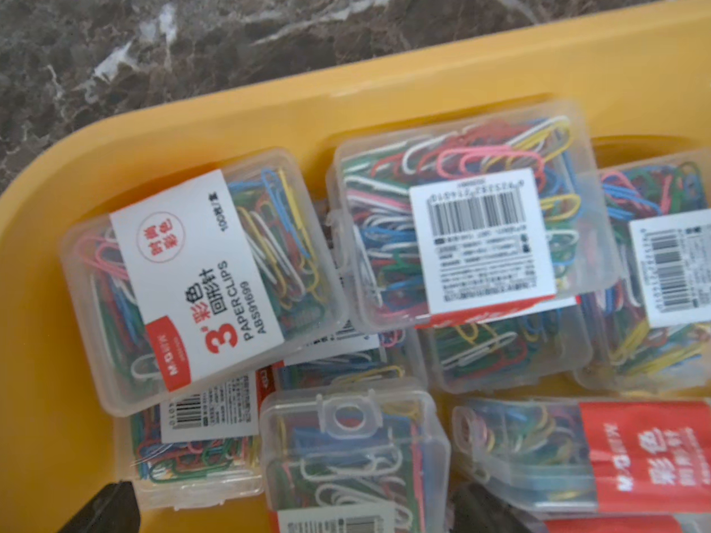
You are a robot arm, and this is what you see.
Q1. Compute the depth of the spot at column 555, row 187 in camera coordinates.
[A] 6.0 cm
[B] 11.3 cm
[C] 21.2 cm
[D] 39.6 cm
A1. [B]

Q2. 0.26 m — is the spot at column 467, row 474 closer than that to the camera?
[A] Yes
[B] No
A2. [A]

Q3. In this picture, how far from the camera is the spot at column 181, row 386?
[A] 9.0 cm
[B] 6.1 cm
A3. [A]

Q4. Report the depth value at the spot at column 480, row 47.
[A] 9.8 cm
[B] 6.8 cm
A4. [A]

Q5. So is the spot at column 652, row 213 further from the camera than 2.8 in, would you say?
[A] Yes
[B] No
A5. [A]

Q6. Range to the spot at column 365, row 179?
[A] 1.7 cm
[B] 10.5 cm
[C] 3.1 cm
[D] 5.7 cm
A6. [B]

